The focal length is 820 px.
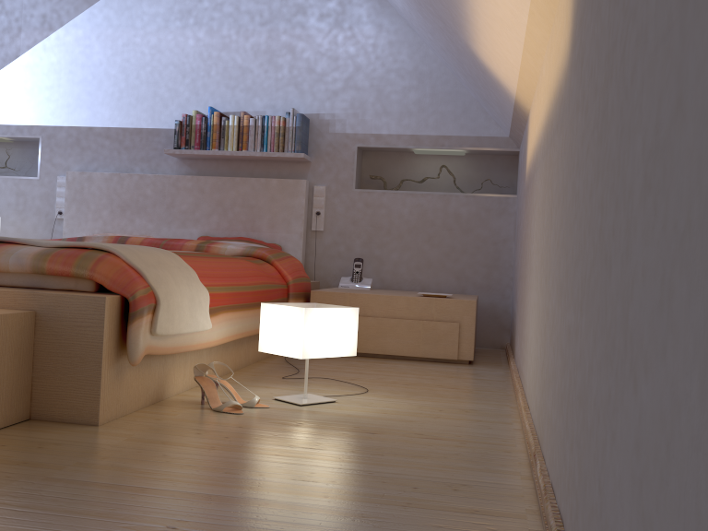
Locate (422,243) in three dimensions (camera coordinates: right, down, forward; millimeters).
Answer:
(430, -136, 5132)

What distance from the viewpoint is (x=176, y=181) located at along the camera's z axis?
5289 millimetres

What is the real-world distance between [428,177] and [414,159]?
0.74 feet

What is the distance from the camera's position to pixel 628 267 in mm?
923

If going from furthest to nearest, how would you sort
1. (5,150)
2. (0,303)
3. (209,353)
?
(5,150), (209,353), (0,303)

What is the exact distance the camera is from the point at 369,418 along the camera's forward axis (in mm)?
2590

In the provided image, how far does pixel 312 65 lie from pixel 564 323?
395 centimetres

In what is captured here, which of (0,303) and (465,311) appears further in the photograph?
(465,311)

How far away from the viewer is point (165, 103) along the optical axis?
5412 mm

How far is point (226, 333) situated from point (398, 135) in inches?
96.3

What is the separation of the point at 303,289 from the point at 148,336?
192 cm

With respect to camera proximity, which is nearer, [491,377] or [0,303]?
[0,303]

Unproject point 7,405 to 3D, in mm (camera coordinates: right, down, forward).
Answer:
(-925, 373, 2169)

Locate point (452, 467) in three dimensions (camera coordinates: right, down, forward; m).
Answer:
(0.24, 0.49, 2.01)

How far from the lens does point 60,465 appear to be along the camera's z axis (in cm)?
183

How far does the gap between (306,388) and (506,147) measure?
2.73m

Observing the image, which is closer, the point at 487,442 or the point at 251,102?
the point at 487,442

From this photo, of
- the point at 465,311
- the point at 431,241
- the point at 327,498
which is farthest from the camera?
the point at 431,241

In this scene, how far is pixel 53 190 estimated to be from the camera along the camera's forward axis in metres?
5.54

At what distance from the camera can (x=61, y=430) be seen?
2.17 m

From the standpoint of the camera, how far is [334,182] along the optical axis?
17.1ft

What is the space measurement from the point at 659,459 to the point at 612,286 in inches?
13.9

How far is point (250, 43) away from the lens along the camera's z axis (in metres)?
5.32
